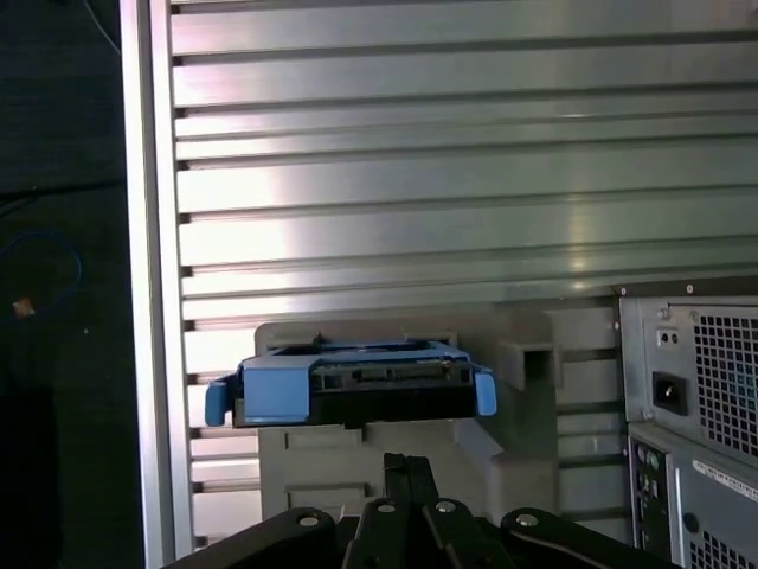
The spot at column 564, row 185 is 0.0 cm above the work surface.
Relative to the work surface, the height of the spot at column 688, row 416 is 5.6 cm.
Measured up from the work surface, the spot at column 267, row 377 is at 16.0 cm.
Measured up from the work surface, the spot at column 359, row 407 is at 15.6 cm.
